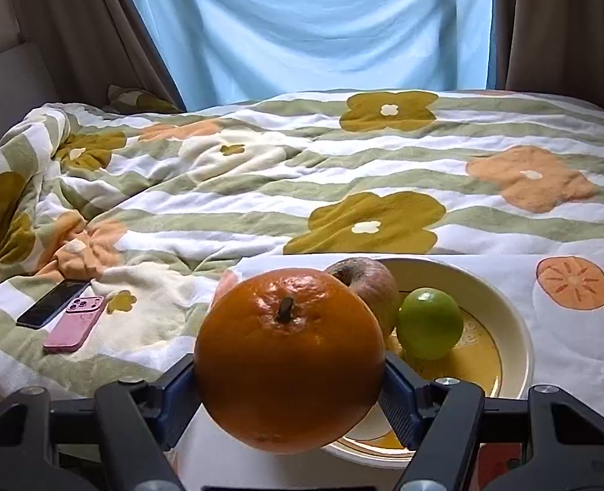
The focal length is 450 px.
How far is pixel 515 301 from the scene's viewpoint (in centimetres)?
38.5

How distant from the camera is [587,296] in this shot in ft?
1.232

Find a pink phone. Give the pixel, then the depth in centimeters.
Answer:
[76, 323], 69.6 centimeters

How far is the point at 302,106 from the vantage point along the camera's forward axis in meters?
1.307

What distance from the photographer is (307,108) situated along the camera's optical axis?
1298mm

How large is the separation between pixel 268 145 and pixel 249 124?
0.150 m

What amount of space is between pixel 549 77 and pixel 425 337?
1450mm

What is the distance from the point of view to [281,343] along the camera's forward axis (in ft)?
0.383

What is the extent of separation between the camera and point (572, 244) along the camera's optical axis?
713 mm

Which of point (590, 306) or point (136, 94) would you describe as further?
point (136, 94)

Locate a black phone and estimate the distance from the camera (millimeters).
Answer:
(52, 303), 756 millimeters

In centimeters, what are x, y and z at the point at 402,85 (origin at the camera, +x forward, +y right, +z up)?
(159.7, 37.9, 59.8)

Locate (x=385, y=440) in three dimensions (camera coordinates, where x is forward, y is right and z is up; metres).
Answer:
(0.288, 0.058, -0.133)

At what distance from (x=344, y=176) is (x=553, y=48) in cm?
97.9

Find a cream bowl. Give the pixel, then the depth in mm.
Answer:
(516, 325), 320 mm

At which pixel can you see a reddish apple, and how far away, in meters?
(373, 282), 0.328 meters

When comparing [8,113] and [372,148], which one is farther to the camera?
[8,113]

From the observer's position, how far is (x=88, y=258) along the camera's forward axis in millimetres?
859

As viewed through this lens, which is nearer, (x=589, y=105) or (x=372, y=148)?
(x=372, y=148)

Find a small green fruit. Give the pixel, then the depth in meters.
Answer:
(429,323), 0.316 meters

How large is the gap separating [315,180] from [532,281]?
65.9 centimetres

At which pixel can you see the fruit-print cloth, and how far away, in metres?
(601, 343), 0.329 metres

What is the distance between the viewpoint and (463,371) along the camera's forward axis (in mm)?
324
